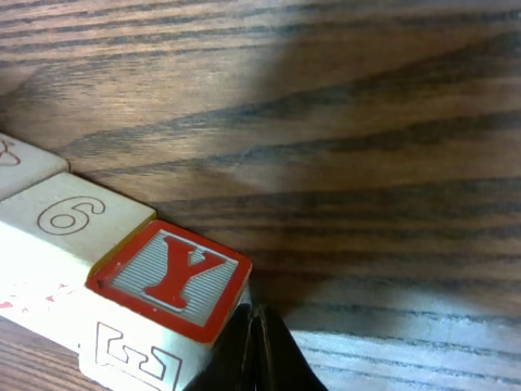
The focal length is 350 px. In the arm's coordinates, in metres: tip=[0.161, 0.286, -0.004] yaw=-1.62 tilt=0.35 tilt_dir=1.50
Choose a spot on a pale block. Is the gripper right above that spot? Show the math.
Pale block: at (45, 234)
Going straight down, the gripper lands at: (258, 310)
Offset right in the picture ≈ -0.043 m
Offset up in the picture ≈ 0.029 m
Picture right, in the arm's axes = (cos(yaw), sin(yaw)) = (cos(-1.62), sin(-1.62)) = (-0.049, -0.999)
Picture up, in the arm's axes = (-sin(yaw), cos(yaw)) = (0.999, -0.049)
Move = offset right · picture right + offset up · picture up = -0.043 · (-0.049, -0.999) + 0.029 · (0.999, -0.049) = (0.031, 0.042) m
Goal = tip + move = (0.161, 0.286) + (0.031, 0.042) = (0.192, 0.328) m
Length of the move = √(0.031² + 0.042²) = 0.052 m
Lined up (within 0.02 m)? 0.052 ≥ 0.02, so no
